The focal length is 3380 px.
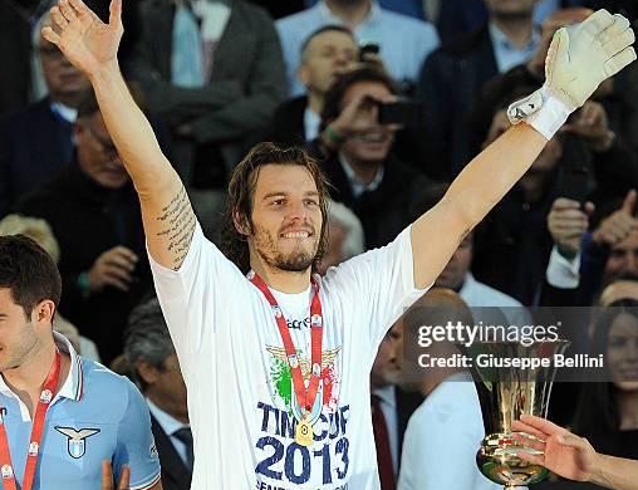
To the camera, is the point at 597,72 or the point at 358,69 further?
the point at 358,69

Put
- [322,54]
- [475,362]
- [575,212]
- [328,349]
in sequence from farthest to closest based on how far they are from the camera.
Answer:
[322,54] → [575,212] → [475,362] → [328,349]

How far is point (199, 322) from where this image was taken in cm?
981

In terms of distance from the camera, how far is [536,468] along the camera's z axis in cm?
1018

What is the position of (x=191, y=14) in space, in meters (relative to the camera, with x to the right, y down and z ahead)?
(-0.68, -1.23, 18.05)

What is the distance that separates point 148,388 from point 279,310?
3.49m

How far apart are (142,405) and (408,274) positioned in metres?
0.92

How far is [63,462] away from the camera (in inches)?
397

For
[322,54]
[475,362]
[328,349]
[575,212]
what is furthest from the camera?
[322,54]

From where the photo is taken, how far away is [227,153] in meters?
17.2

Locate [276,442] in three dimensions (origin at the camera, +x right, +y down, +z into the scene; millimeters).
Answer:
(-121, 571, 9751)

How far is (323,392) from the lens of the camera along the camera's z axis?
9.87m

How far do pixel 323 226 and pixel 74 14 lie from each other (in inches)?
53.3

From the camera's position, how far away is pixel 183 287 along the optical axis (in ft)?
31.8

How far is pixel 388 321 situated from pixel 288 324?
20.5 inches

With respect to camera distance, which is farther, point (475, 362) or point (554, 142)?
point (554, 142)

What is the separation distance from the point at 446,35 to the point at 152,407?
21.4 ft

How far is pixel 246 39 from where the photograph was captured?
1791 cm

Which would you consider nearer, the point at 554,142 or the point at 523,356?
the point at 523,356

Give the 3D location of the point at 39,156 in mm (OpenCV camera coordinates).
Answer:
(-1363, -432, 16491)

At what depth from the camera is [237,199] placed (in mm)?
10454

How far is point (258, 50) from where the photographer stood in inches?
712

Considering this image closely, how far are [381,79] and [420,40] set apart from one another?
105 inches
